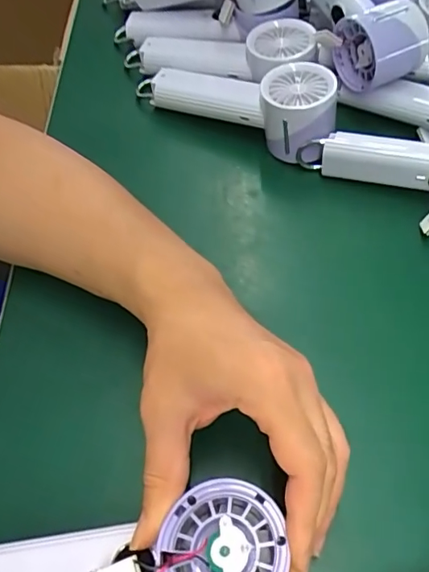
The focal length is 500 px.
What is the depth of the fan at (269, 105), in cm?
45.3
